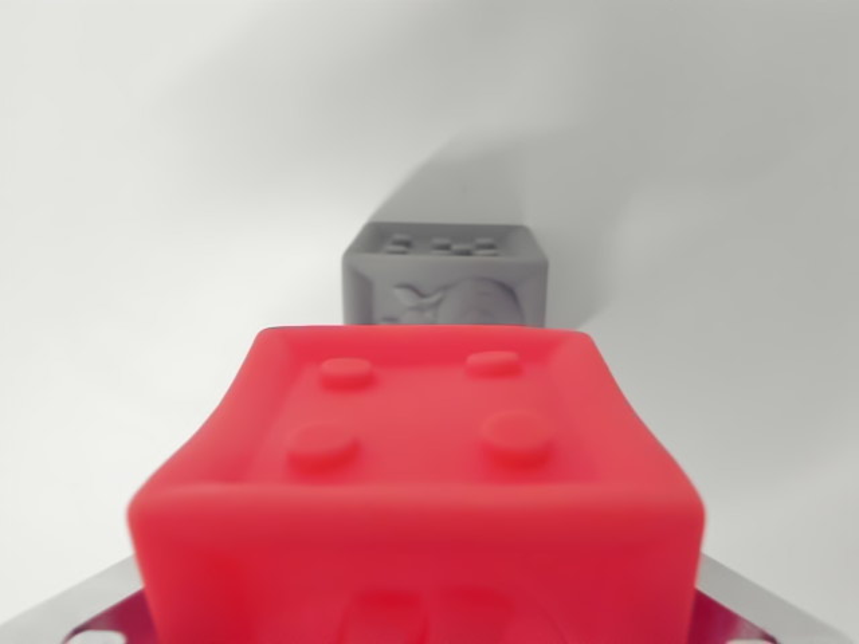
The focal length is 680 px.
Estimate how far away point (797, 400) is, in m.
0.24
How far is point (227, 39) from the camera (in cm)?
20.9
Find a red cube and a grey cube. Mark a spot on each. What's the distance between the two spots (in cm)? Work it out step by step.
Red cube: at (490, 475), depth ≈ 7.1 cm
Grey cube: at (410, 274), depth ≈ 17.5 cm
Offset across the image ≈ 3.1 cm
Depth offset = 17.5 − 7.1 = 10.4 cm
Straight-line distance = √(offset across the image² + depth offset²) = √(3.1² + 10.4²) = 10.9 cm
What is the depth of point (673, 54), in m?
0.21
